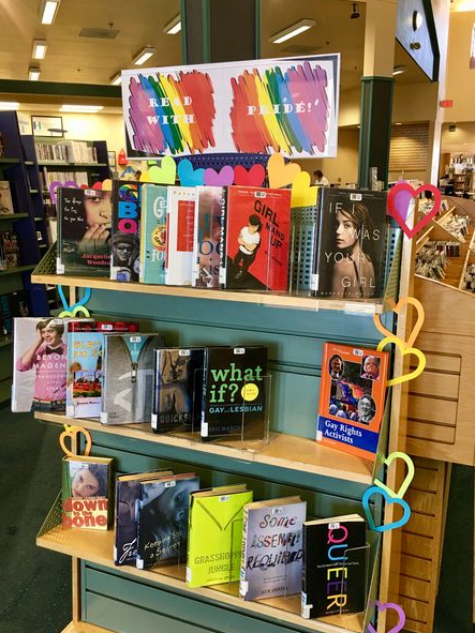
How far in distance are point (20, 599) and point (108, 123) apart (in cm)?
1344

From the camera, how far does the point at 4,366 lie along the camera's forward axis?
200 inches

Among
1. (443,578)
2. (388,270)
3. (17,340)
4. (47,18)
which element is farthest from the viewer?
(47,18)

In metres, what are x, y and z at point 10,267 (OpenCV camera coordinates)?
(-2.12, -0.46, 5.25)

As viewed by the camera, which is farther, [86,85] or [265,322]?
[86,85]

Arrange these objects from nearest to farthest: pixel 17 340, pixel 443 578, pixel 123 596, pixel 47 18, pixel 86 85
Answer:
pixel 17 340 < pixel 123 596 < pixel 443 578 < pixel 47 18 < pixel 86 85

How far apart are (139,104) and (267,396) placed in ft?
3.71

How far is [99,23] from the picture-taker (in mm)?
8009

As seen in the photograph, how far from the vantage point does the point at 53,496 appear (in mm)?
3451

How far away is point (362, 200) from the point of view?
1.47 metres

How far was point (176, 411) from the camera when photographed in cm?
177

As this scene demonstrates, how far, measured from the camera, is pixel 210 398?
168 cm

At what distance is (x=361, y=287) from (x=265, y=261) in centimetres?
28

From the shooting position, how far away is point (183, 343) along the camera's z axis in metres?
2.06

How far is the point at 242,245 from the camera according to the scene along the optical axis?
5.11 feet

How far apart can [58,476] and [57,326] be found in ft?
6.82

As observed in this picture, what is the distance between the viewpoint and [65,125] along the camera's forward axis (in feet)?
46.3

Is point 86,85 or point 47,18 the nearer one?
point 47,18

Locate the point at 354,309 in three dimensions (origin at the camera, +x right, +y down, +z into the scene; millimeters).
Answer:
(291, -19, 1395)

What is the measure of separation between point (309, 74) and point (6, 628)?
2492 mm

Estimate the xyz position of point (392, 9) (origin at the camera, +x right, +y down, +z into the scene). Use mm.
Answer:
(2170, -4294, 7801)

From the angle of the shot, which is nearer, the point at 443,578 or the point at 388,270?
the point at 388,270

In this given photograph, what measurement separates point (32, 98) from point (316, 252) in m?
13.2
